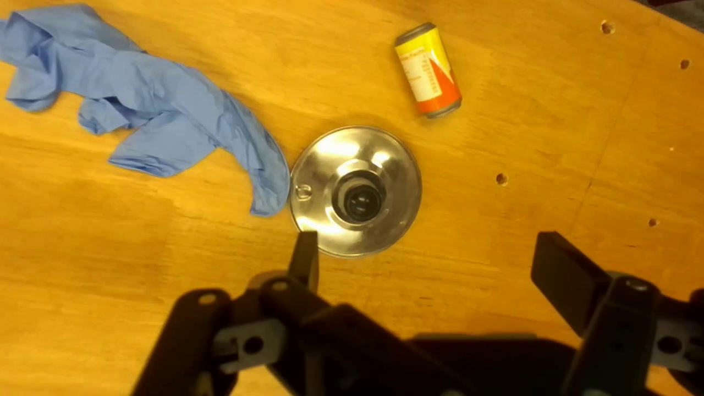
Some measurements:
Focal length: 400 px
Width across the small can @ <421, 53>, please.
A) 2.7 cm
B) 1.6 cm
A)
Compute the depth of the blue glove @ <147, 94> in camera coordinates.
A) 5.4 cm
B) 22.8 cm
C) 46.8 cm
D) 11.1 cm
B)
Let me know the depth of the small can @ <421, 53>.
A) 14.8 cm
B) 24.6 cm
B)
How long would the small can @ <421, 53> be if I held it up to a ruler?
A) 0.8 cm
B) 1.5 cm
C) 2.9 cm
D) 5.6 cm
D)
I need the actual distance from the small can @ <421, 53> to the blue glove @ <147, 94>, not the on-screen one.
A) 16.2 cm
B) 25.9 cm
A)
